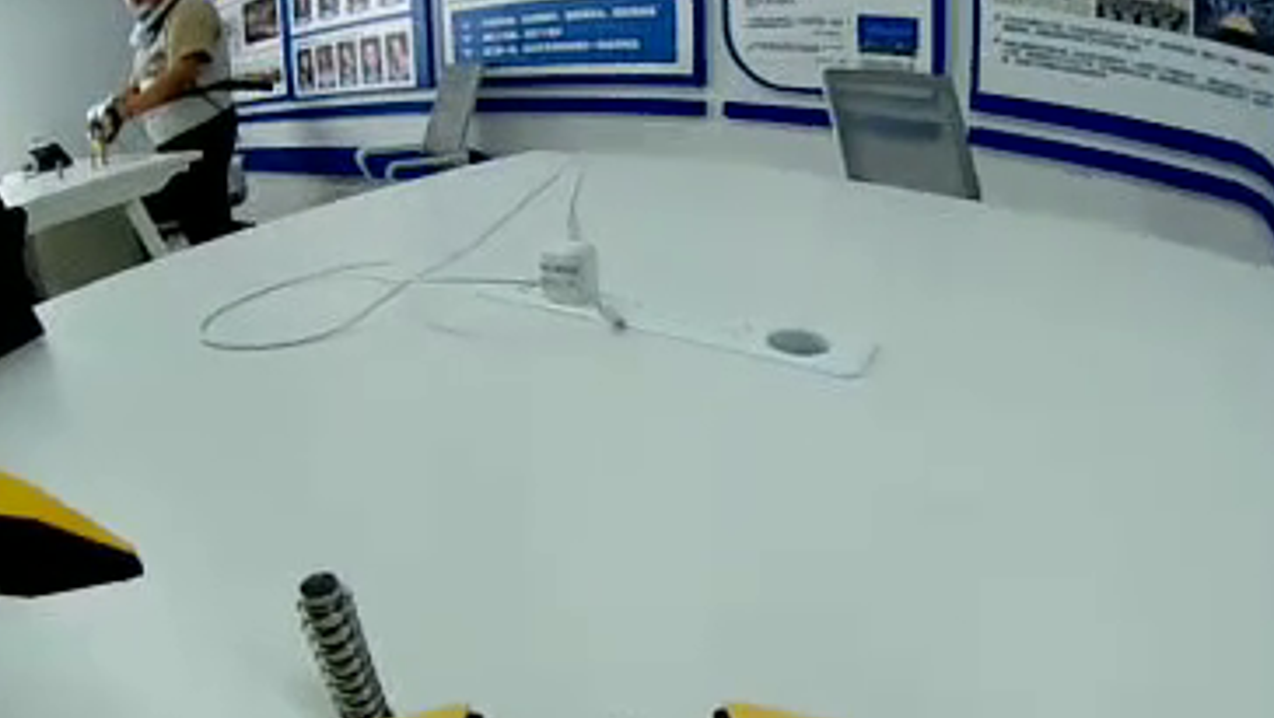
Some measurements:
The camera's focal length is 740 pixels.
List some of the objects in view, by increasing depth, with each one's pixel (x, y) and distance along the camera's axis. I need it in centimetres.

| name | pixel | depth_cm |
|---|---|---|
| white power strip | [799, 344] | 44.3 |
| white power adapter | [568, 271] | 49.9 |
| gray office chair | [894, 127] | 134.4 |
| gray office chair | [446, 127] | 261.5 |

